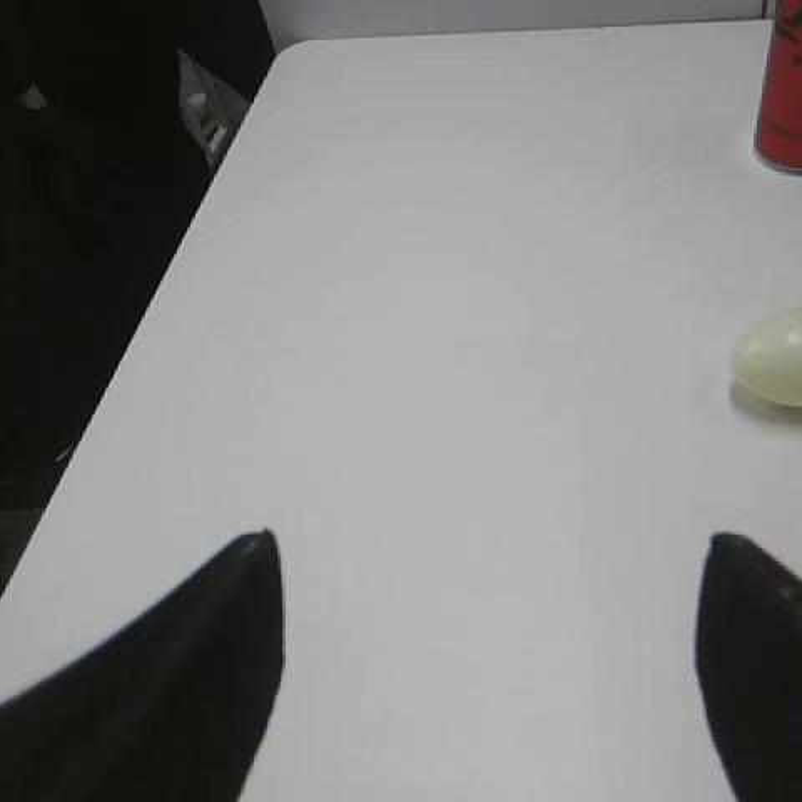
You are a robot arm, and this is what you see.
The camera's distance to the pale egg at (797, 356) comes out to 34.9 cm.
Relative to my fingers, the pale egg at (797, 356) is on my right.
